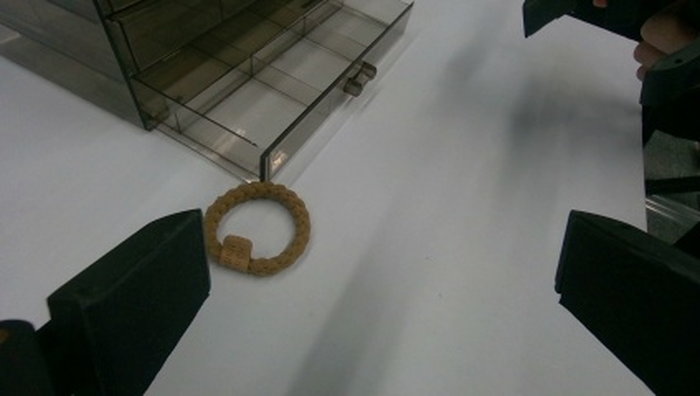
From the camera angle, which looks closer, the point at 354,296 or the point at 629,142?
the point at 354,296

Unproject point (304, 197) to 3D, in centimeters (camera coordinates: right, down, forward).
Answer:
(-2.7, -0.1, 21.4)

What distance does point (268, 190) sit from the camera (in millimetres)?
201

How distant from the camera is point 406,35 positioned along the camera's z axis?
33.7 cm

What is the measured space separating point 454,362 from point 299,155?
0.148 metres

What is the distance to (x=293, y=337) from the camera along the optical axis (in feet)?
0.553

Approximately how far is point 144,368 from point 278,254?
0.412ft

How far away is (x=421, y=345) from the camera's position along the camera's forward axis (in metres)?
0.177

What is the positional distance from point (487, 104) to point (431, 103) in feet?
0.167

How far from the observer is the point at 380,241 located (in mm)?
206

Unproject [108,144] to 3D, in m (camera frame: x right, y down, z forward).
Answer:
(-0.144, -0.032, 0.212)

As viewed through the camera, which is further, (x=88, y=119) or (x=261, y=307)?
(x=88, y=119)

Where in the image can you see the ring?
(258, 228)

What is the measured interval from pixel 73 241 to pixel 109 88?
0.292 feet

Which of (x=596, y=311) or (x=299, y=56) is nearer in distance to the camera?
(x=596, y=311)

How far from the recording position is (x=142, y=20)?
18.5 cm

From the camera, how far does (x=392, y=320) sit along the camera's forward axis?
181mm

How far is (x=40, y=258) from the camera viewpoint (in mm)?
169
